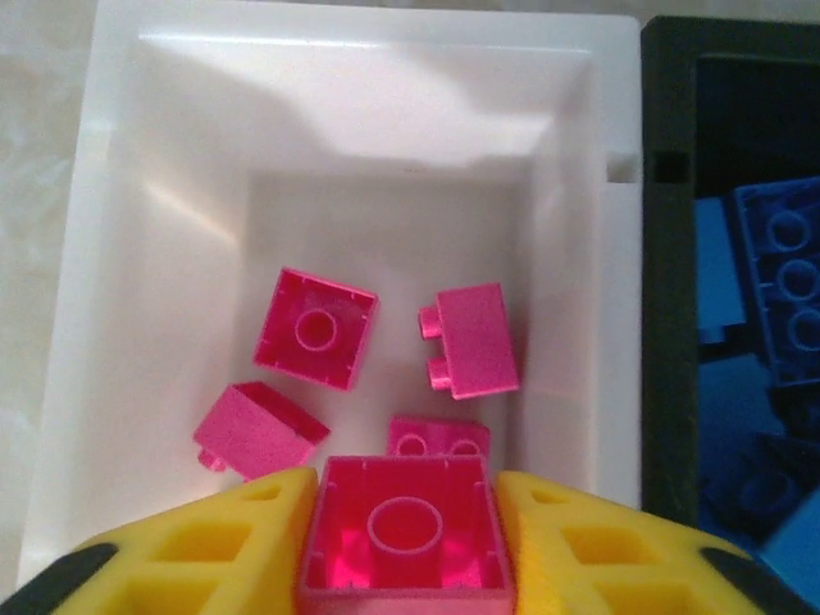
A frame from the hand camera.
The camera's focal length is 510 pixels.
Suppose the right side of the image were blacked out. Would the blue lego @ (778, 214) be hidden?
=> yes
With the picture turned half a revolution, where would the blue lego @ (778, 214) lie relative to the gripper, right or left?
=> left
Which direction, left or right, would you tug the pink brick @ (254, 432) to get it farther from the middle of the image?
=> left
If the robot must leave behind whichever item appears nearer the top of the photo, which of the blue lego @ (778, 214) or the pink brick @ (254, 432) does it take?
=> the pink brick
